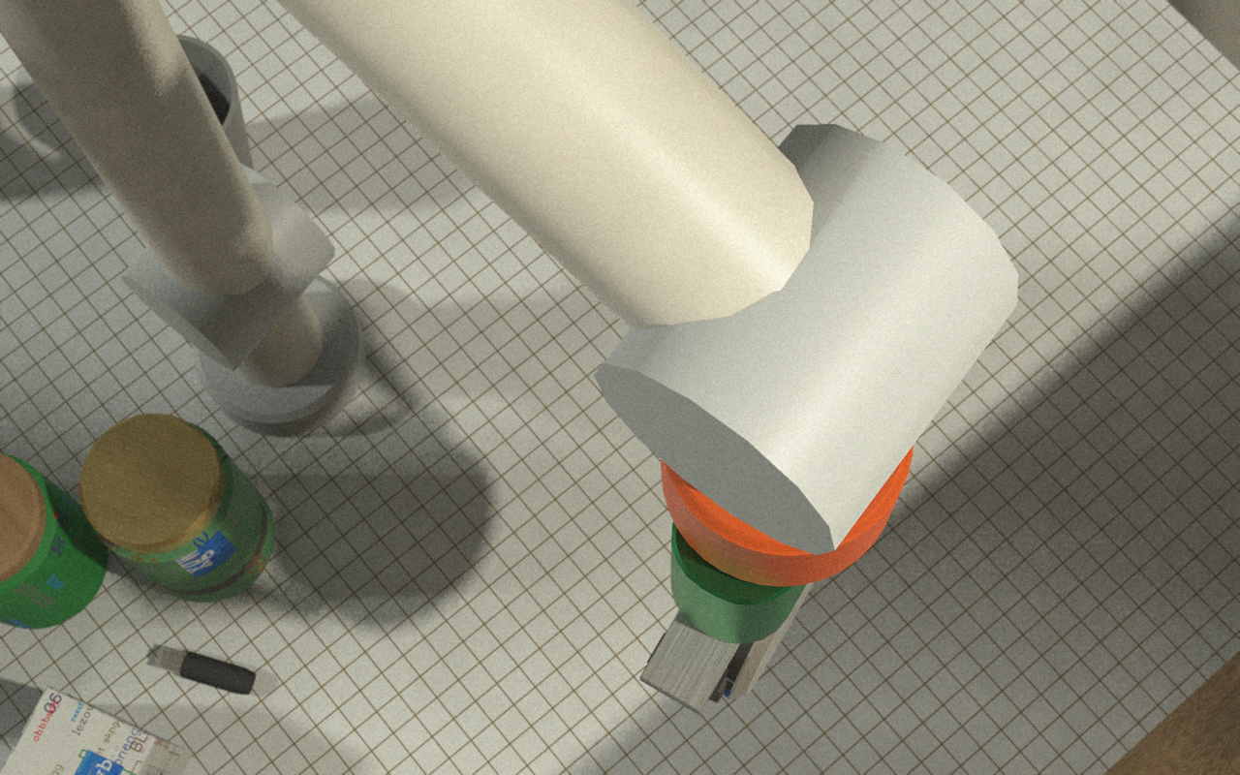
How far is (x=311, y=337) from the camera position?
950 millimetres

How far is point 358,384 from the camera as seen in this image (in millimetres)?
1003

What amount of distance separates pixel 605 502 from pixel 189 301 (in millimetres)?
272

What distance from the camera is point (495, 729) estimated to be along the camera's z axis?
952mm

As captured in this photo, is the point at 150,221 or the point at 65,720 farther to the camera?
the point at 65,720

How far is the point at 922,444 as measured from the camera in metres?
0.998

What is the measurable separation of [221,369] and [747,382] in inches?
25.13

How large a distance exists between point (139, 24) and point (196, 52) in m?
0.363

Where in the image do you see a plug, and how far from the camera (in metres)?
(206,670), 0.950 metres

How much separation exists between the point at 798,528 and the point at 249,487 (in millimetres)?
557

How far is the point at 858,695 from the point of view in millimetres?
957

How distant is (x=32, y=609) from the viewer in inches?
36.20

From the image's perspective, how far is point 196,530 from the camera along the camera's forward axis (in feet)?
2.792

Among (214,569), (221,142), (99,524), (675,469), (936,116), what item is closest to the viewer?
(675,469)

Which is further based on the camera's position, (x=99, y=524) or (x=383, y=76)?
(x=99, y=524)

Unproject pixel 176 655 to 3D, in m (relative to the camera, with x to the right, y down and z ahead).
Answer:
(-0.240, 0.145, 0.955)

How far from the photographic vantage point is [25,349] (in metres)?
1.016

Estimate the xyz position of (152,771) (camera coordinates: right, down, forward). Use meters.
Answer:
(-0.236, 0.194, 0.890)
